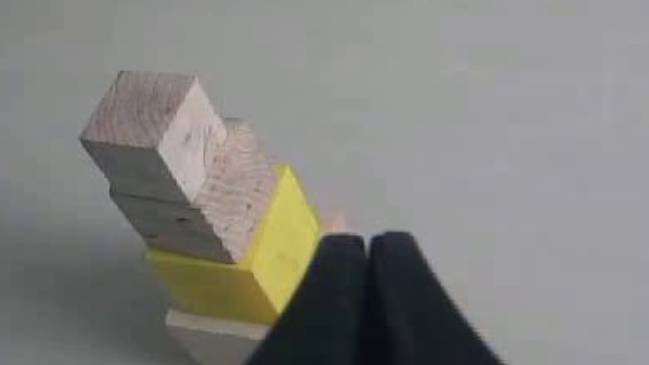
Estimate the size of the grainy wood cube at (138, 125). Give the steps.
True span ≈ 5.3 cm
Opposite edges: (97, 107), (212, 160)
Span in the image = sqrt((212 - 97)^2 + (160 - 107)^2) = 127 px
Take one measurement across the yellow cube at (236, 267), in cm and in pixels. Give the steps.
True span ≈ 8.4 cm
Opposite edges: (178, 306), (314, 217)
Span in the image = sqrt((314 - 178)^2 + (306 - 217)^2) = 163 px
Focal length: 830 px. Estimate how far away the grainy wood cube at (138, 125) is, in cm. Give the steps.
Depth = focal length * true span / span in the image = 830 * 5.3 / 127 = 34.6 cm
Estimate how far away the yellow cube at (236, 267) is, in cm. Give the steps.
Depth = focal length * true span / span in the image = 830 * 8.4 / 163 = 42.8 cm
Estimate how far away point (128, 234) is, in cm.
58.6
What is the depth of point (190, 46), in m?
0.703
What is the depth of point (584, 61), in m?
0.599
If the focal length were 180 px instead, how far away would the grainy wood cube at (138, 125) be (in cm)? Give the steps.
Depth = focal length * true span / span in the image = 180 * 5.3 / 127 = 7.5 cm
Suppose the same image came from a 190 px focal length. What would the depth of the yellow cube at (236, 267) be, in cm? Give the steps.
Depth = focal length * true span / span in the image = 190 * 8.4 / 163 = 9.8 cm
